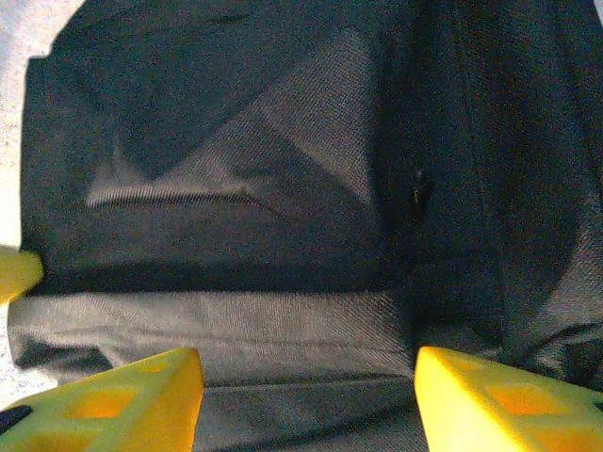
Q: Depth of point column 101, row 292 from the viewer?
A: 17.6 centimetres.
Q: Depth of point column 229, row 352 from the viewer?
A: 15.7 centimetres.
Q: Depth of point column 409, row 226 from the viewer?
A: 15.5 centimetres.
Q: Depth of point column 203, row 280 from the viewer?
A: 16.3 centimetres.
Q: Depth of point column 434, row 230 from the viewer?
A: 15.6 centimetres.
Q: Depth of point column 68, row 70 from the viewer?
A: 21.3 centimetres.
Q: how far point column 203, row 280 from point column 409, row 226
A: 9.2 centimetres.
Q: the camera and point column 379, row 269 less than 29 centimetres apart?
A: Yes.
